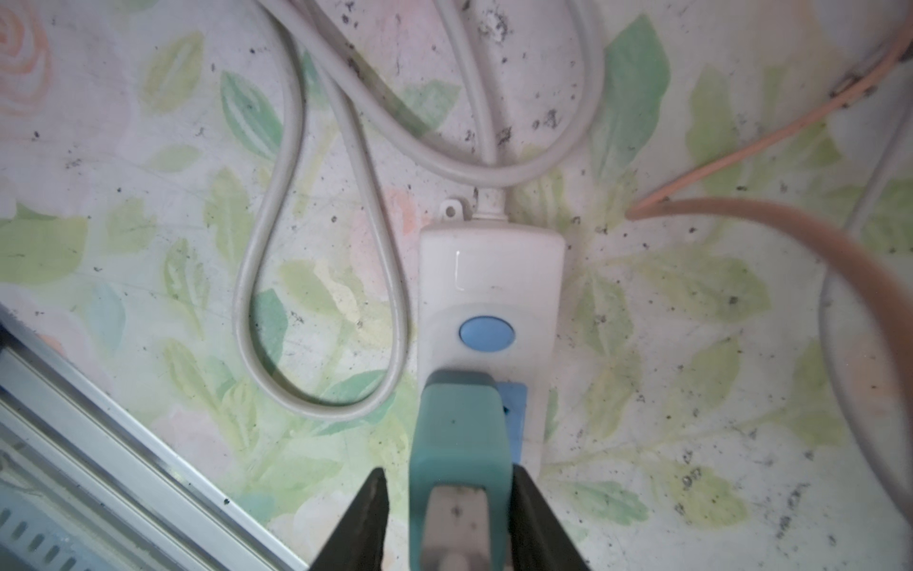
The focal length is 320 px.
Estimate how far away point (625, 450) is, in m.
0.16
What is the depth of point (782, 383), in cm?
14.5
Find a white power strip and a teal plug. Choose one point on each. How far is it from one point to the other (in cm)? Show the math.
White power strip: pixel (489, 276), depth ≈ 11.1 cm
Teal plug: pixel (459, 425), depth ≈ 9.0 cm
Difference in the image plane ≈ 4.2 cm
Depth difference = 11.1 - 9.0 = 2.1 cm
Distance = sqrt(difference in the image plane^2 + depth difference^2) = sqrt(4.2^2 + 2.1^2) = 4.7 cm
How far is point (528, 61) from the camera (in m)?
0.12
